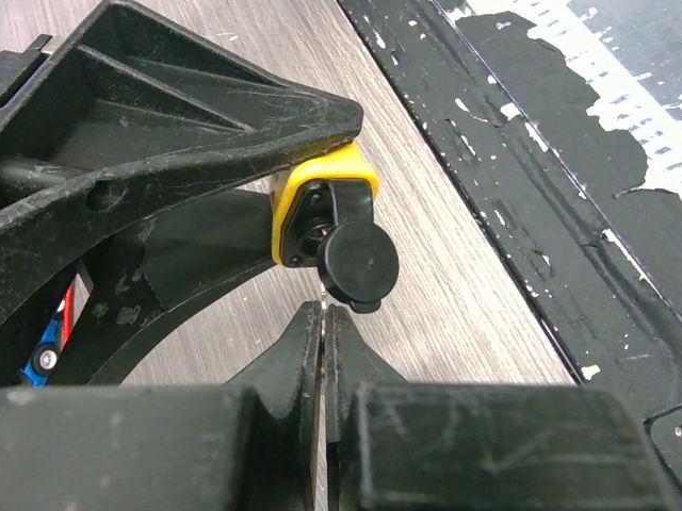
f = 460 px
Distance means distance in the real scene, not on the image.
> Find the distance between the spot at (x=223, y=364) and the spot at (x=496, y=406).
Roughly 328 mm.
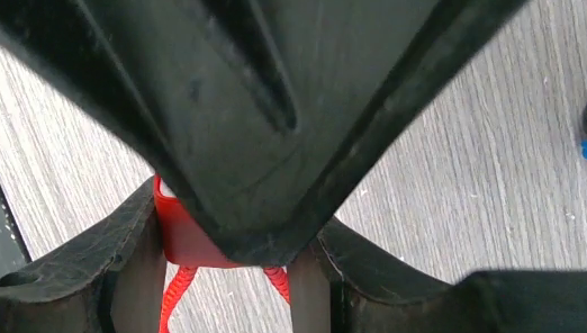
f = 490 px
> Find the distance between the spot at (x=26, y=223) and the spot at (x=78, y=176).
Roughly 53 mm.
